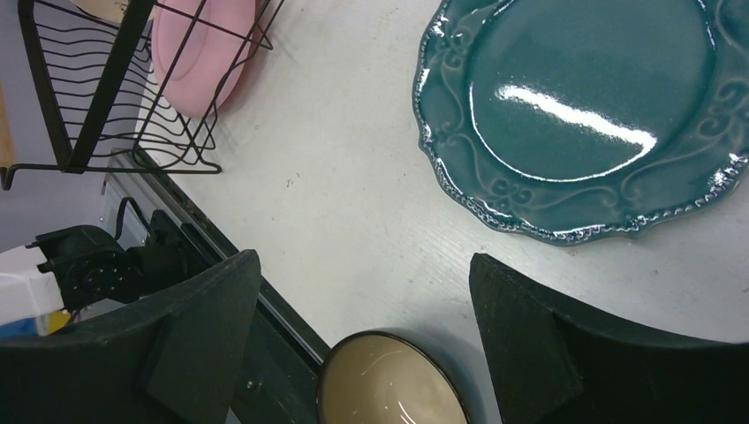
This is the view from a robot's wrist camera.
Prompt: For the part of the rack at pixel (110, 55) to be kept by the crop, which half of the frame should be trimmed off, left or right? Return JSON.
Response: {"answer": "right"}

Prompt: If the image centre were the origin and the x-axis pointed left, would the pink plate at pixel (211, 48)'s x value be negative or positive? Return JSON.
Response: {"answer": "positive"}

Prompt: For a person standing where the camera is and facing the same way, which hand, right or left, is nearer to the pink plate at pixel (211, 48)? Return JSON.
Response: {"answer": "left"}

